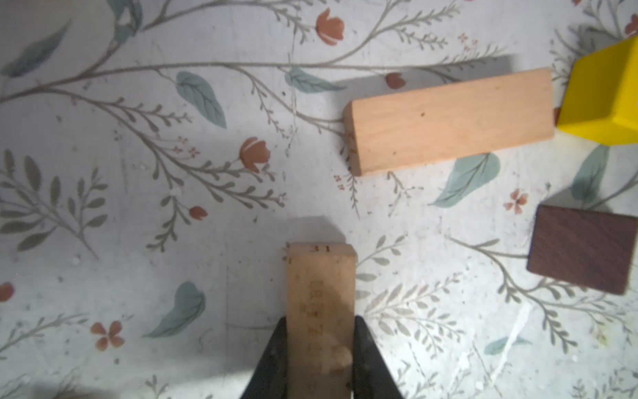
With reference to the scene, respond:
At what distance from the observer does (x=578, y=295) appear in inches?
4.39

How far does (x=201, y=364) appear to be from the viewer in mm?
97

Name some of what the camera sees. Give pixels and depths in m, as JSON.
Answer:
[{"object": "tan plank", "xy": [321, 299], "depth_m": 0.084}]

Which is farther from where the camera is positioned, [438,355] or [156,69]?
[438,355]

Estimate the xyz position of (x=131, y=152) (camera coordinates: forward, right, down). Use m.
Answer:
(0.086, -0.070, -0.016)

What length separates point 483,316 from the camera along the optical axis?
10.8cm

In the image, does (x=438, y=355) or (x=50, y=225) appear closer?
(x=50, y=225)

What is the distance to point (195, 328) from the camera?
0.313 ft

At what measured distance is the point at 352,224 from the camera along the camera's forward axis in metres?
0.097

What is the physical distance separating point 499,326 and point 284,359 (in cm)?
10.2

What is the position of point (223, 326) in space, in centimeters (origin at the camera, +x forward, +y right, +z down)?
(9.6, -3.9, 4.9)

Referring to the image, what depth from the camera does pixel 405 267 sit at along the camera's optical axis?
0.332 ft

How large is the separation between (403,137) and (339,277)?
5.2cm

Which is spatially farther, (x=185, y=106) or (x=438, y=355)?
(x=438, y=355)

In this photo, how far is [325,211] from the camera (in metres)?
0.096

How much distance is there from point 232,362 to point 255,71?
4.36 inches

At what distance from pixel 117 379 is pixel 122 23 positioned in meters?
0.127

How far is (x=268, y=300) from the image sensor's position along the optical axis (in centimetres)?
9.7
